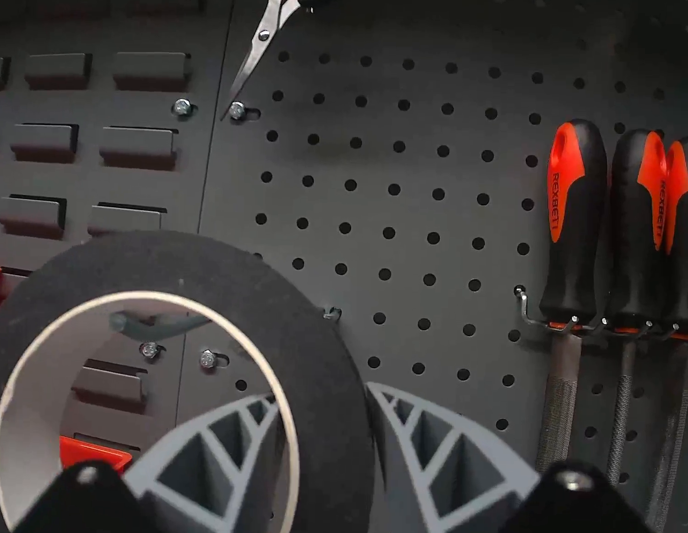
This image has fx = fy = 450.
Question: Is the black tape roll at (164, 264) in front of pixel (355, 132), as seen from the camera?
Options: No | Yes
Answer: Yes

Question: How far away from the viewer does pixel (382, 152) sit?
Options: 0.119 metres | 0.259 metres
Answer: 0.259 metres

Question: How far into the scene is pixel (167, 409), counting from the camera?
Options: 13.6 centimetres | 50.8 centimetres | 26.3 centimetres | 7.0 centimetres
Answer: 26.3 centimetres

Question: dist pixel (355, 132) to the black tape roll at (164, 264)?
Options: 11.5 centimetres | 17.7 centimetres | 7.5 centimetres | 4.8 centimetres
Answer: 17.7 centimetres

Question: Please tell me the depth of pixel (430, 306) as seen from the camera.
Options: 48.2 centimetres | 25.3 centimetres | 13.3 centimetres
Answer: 25.3 centimetres

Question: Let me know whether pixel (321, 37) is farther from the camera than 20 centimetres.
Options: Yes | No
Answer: Yes

